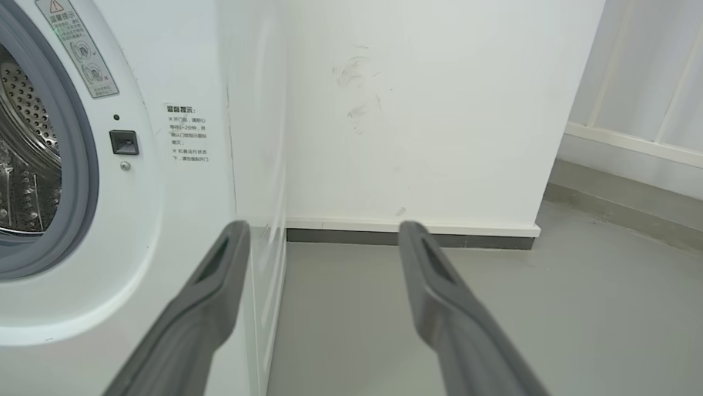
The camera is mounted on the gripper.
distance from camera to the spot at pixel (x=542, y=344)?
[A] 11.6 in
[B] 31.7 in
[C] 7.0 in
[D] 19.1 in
B
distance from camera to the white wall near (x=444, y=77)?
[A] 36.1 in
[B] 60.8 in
A
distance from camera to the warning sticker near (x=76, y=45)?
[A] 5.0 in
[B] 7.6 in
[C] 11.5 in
C
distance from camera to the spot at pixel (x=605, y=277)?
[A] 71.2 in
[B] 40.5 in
B
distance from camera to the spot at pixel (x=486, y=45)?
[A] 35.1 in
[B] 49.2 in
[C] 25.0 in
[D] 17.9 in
A
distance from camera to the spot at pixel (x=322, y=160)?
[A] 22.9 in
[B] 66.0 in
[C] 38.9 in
C
